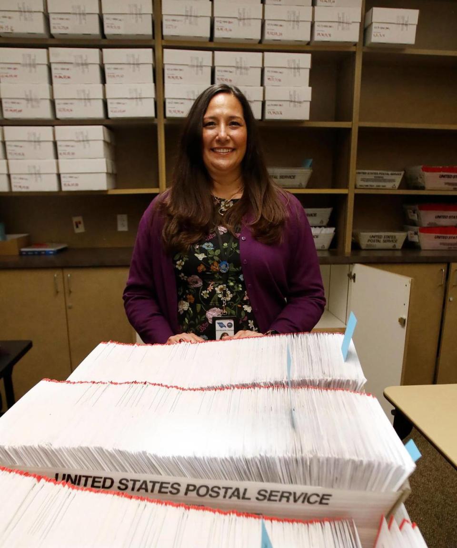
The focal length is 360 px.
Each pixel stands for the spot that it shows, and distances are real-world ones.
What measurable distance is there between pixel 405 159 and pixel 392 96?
1.46 feet

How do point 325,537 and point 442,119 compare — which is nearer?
point 325,537

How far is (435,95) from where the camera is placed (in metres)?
2.59

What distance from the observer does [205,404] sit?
1.41 ft

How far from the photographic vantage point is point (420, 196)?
2.67 m

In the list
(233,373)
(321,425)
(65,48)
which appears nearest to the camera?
(321,425)

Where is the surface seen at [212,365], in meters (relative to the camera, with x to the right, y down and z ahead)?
(-0.02, 0.14, 0.54)

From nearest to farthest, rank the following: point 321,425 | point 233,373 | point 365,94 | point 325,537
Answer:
1. point 325,537
2. point 321,425
3. point 233,373
4. point 365,94

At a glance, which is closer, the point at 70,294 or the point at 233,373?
the point at 233,373

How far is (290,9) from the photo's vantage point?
77.4 inches

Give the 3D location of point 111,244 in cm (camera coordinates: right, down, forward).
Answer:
(-86, -22, 265)

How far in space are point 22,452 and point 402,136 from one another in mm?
2928

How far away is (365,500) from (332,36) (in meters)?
2.33

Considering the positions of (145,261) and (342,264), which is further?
(342,264)

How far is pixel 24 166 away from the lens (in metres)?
2.06

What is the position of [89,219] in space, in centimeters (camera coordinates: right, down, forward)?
(-100, -39, 261)

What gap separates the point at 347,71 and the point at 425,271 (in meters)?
1.35

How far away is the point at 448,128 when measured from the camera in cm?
230

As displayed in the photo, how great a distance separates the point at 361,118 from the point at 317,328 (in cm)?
156

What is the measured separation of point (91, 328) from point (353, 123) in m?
2.02

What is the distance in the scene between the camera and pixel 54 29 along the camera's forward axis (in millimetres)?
1930

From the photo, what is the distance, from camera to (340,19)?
200cm

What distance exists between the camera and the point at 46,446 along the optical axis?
0.36 meters
